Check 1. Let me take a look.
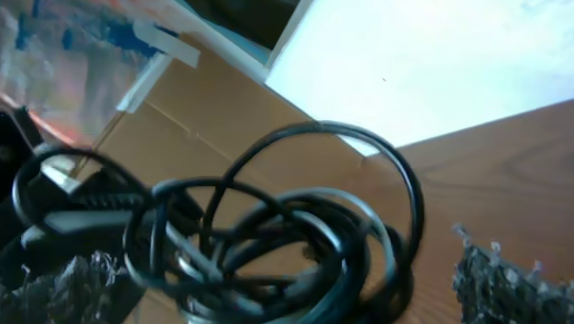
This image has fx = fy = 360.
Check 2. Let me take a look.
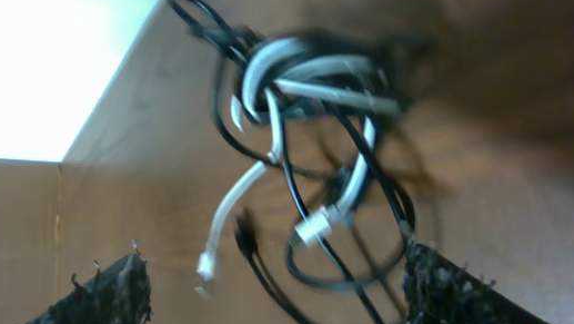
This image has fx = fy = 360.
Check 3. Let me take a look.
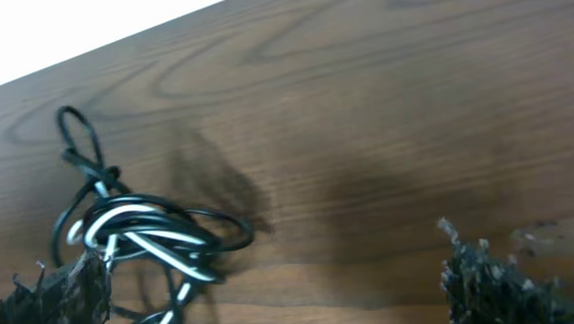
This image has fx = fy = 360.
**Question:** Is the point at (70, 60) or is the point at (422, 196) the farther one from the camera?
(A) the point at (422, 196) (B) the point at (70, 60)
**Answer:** (B) the point at (70, 60)

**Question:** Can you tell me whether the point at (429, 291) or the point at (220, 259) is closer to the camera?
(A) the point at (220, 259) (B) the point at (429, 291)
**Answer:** (B) the point at (429, 291)

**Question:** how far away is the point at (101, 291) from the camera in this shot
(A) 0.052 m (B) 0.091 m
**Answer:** (B) 0.091 m

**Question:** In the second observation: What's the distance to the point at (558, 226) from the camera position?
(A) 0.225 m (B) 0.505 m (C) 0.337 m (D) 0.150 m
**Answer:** (D) 0.150 m

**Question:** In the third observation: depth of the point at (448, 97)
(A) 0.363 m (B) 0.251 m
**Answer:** (B) 0.251 m

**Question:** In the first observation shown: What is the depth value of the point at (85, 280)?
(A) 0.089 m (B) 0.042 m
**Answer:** (A) 0.089 m

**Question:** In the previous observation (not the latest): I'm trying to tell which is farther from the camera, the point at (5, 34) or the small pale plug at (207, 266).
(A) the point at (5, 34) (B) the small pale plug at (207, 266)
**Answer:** (A) the point at (5, 34)

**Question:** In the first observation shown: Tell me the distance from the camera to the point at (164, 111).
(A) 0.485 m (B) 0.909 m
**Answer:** (B) 0.909 m

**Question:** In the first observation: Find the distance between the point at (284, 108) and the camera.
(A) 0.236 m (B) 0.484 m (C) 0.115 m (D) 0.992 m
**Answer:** (D) 0.992 m

